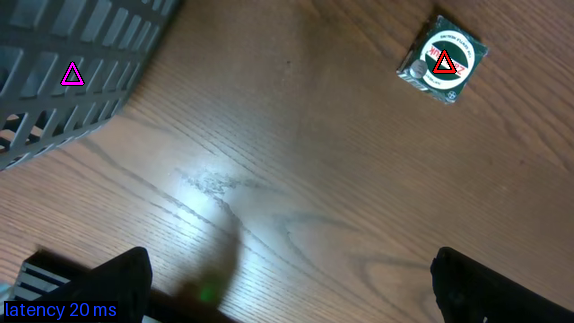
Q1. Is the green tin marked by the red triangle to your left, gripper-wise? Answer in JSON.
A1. {"value": false}

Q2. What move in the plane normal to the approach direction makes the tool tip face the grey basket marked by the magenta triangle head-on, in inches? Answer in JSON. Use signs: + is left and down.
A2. {"left_in": 5.0, "down_in": -1.8}

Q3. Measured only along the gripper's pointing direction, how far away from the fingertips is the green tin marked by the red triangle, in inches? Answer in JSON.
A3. {"value_in": 9.1}

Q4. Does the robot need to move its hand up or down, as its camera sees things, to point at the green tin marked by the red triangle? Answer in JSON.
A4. {"value": "up"}

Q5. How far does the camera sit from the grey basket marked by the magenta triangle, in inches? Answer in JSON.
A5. {"value_in": 6.6}

